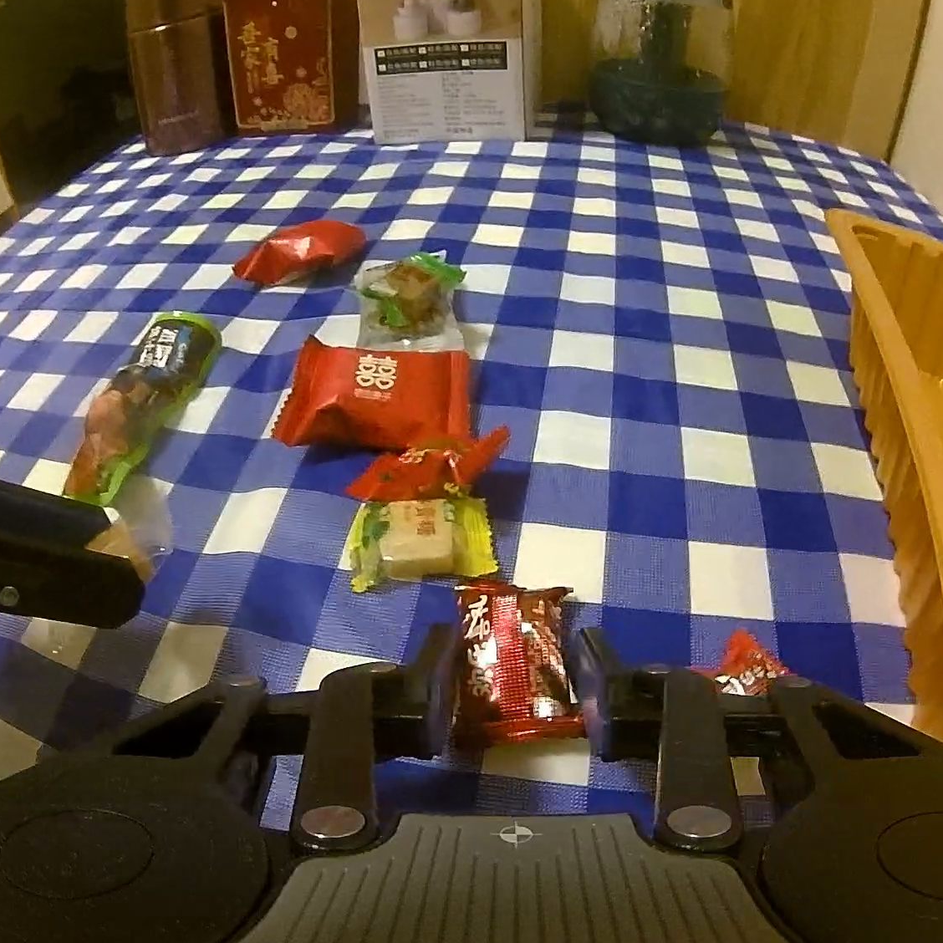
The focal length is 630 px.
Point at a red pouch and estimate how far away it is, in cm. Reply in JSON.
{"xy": [356, 398], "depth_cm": 21.1}
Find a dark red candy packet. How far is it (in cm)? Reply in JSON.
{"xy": [440, 466], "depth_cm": 19.1}
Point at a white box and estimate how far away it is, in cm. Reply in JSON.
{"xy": [449, 9], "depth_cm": 37.8}
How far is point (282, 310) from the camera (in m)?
0.30
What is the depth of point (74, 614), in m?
0.12
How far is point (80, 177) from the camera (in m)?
0.47
